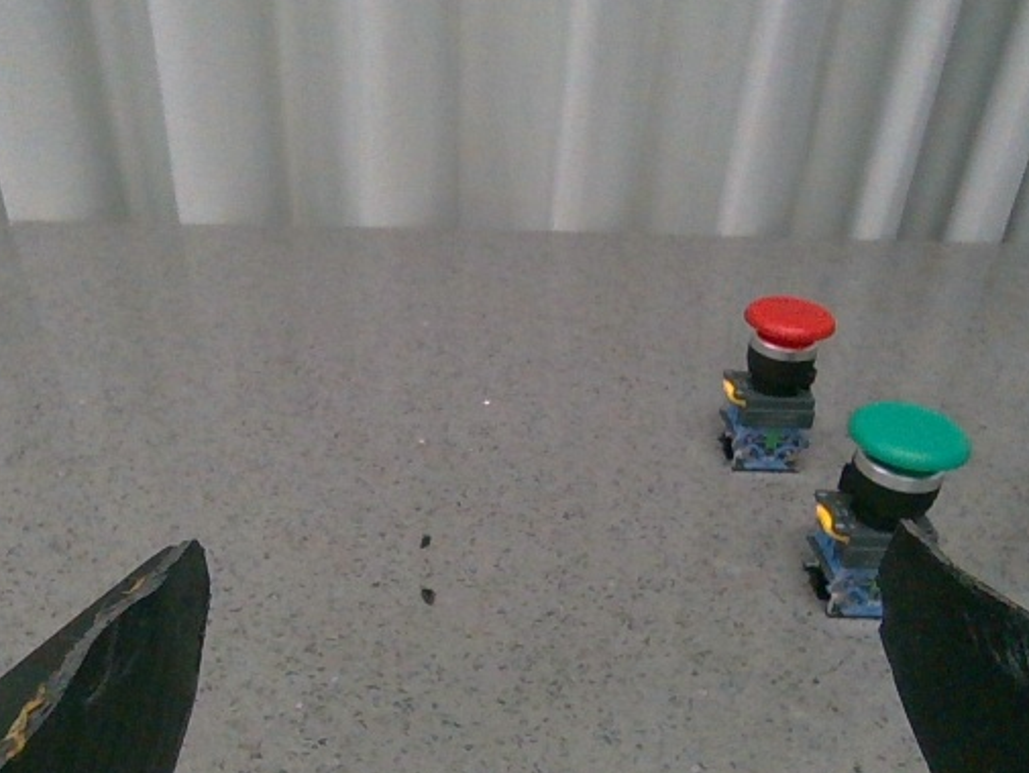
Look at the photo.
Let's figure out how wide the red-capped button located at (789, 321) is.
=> About 3.6 centimetres, judging by the image.
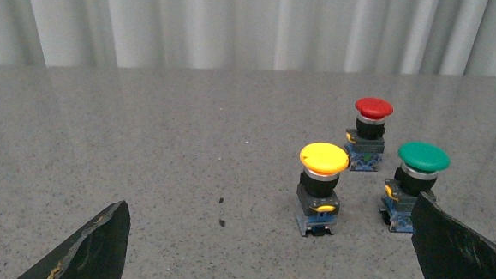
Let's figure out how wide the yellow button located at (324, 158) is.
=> About 3.8 centimetres, judging by the image.
